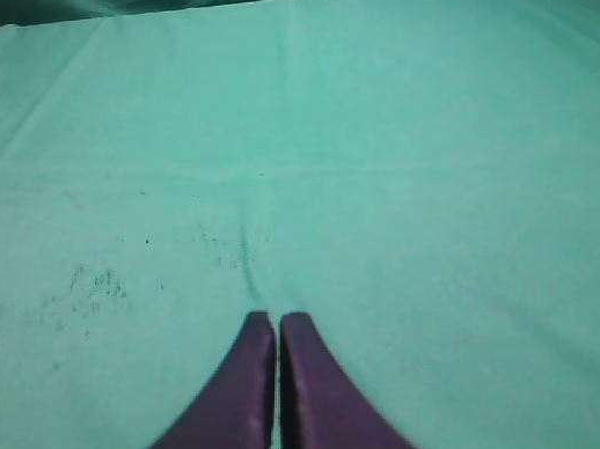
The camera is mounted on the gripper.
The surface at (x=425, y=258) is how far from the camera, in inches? roughly 12.7 inches
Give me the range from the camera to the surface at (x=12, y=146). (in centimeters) roughly 46.8 centimeters
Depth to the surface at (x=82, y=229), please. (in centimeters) roughly 37.4 centimeters
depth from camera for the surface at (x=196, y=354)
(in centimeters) roughly 29.1 centimeters
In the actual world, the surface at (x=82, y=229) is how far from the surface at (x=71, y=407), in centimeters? roughly 13.4 centimeters
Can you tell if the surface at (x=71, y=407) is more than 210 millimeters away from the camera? yes
